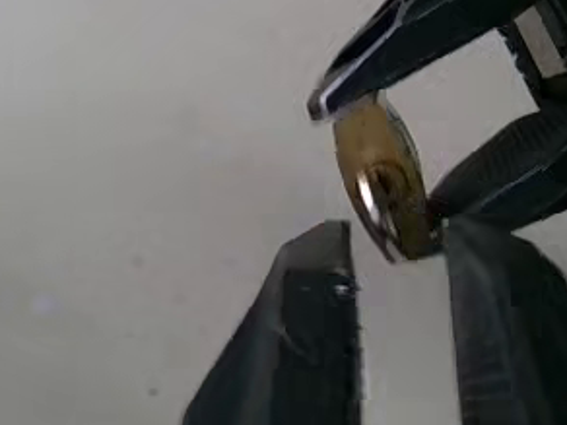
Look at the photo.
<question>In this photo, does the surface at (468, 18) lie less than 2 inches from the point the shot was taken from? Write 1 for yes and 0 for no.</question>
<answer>0</answer>
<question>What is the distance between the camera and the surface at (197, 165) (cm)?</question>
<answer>Maybe 25.9 centimetres.</answer>
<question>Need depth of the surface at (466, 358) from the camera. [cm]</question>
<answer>I'd say 8.4 centimetres.</answer>
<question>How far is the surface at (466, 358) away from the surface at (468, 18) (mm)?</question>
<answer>Roughly 67 millimetres in a straight line.</answer>
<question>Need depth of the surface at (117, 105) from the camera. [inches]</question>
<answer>About 10.5 inches.</answer>
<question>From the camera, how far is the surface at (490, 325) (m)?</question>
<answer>That's 0.074 metres.</answer>
